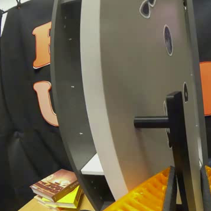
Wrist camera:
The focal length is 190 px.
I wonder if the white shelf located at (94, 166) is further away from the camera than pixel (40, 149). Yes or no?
No
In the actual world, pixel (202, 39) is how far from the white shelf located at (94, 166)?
approx 795 millimetres
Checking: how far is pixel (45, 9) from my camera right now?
It's 1050 millimetres away.
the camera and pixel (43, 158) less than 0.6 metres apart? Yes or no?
No
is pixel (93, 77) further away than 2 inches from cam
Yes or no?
Yes
